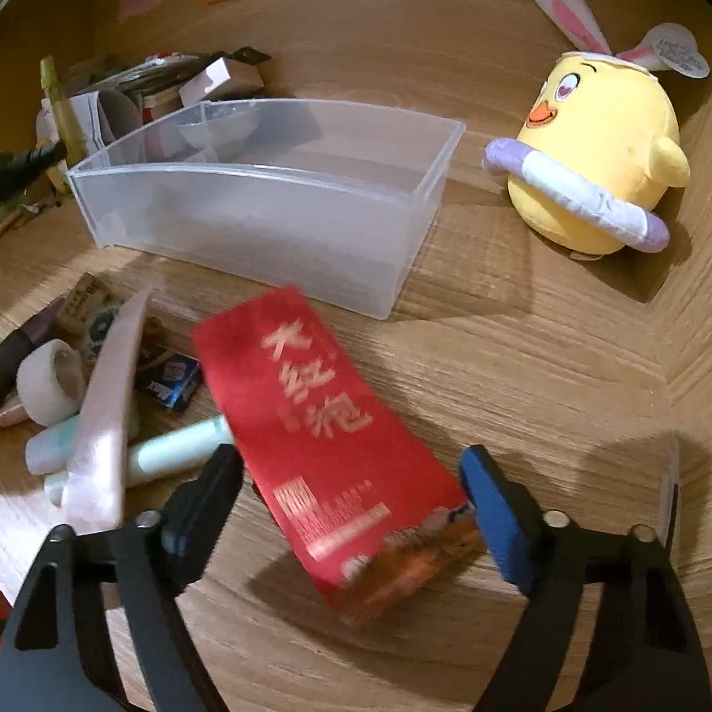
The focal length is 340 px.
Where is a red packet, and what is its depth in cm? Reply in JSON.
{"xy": [399, 507], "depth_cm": 9.7}
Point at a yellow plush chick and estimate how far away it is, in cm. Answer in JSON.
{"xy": [591, 124], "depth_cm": 13.0}
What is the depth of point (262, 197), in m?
0.139
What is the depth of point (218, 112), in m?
0.242
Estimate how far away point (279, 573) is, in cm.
10.3
